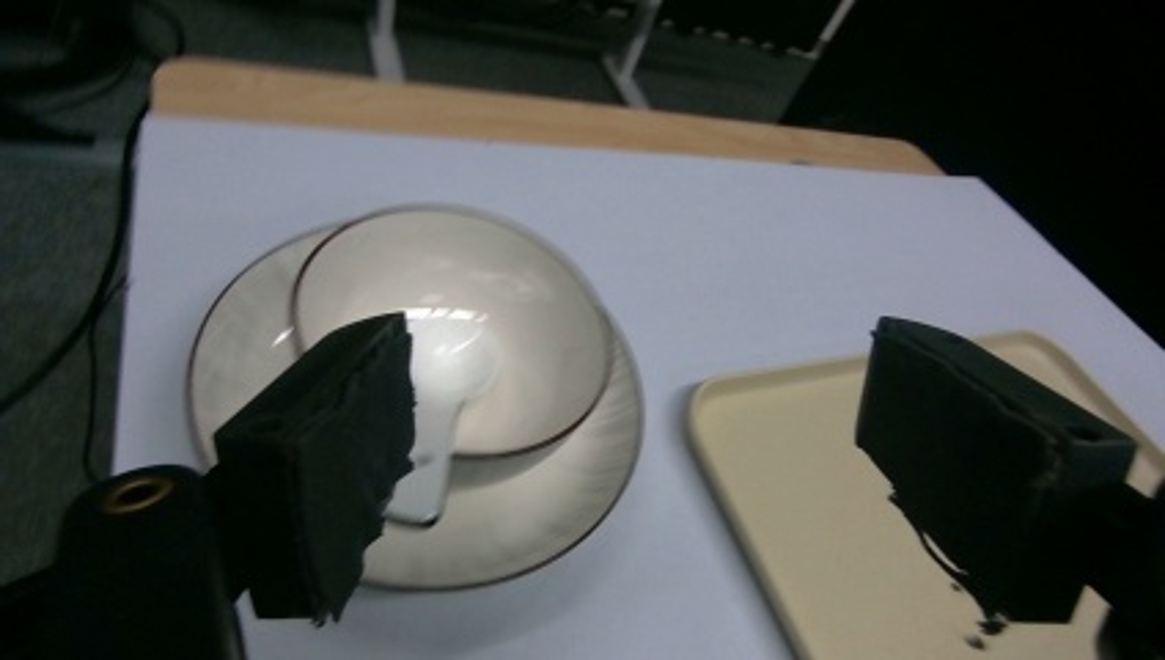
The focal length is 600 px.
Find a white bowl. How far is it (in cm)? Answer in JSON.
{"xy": [443, 265], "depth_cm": 25.2}
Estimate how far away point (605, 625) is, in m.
0.23
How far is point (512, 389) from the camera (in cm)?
26.8
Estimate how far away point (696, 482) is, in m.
0.29
